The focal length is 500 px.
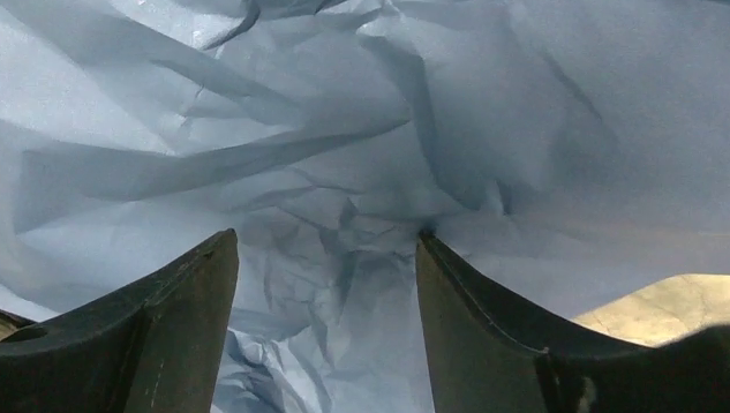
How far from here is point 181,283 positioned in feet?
0.331

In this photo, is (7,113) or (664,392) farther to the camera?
(7,113)

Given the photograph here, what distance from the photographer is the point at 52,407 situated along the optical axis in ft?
0.183

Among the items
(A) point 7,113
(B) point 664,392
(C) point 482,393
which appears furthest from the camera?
(A) point 7,113

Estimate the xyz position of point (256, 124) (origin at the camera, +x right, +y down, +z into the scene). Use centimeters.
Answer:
(-2.5, -1.9, 11.2)

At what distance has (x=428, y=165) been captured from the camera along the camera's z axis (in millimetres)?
123

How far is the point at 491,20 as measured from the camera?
9.4 cm

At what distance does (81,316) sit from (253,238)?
73 mm

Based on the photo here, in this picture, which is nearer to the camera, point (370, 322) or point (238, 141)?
point (238, 141)

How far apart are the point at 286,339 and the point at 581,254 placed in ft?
0.341

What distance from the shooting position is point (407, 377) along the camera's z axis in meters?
0.181

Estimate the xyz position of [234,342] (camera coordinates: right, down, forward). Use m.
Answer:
(-0.049, 0.050, 0.187)

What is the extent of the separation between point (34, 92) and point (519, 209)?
4.77 inches

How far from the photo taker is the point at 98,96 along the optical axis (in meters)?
0.111

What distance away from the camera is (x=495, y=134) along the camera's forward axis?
11.1 cm

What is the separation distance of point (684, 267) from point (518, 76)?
85 millimetres

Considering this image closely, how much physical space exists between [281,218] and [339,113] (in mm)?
48

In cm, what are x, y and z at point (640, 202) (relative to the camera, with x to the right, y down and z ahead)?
(6.5, -0.1, 12.1)

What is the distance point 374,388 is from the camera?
18.5 cm

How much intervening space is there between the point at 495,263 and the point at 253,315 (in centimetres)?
8.6

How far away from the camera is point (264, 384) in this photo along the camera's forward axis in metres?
0.191

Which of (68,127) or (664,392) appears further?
(68,127)

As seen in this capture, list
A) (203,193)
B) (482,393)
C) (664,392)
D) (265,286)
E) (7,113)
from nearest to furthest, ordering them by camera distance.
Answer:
(664,392) < (482,393) < (7,113) < (203,193) < (265,286)
